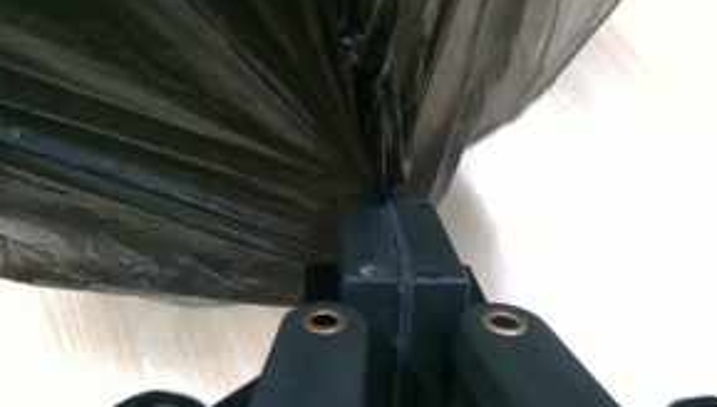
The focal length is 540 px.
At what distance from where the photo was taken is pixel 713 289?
196mm

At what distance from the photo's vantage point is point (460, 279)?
79 millimetres

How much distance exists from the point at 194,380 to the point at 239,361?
17 millimetres

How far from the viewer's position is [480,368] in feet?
0.213

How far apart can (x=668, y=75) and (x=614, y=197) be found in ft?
0.229

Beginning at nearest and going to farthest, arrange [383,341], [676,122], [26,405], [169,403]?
[169,403]
[383,341]
[26,405]
[676,122]

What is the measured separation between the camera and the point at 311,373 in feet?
0.201

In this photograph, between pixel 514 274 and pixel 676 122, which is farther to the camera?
pixel 676 122

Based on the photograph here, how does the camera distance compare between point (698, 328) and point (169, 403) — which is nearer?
point (169, 403)

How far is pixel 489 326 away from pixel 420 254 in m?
0.018

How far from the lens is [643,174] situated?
21.8 centimetres

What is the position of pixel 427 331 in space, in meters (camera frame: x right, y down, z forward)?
(0.010, 0.019, 0.080)

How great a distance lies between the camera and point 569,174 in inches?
8.64

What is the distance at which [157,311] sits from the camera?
0.654 feet

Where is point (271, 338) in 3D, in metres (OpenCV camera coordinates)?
(-0.031, 0.048, 0.192)

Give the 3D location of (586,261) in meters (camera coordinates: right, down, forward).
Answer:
(0.083, 0.021, 0.202)

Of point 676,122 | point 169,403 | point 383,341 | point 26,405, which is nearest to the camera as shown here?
point 169,403

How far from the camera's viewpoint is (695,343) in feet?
0.614

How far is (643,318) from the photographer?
19.2 cm

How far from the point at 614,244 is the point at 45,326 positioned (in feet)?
0.706

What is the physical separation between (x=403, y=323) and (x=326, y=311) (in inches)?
0.51

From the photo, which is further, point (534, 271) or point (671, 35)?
point (671, 35)

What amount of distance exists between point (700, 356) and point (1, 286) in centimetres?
25.7
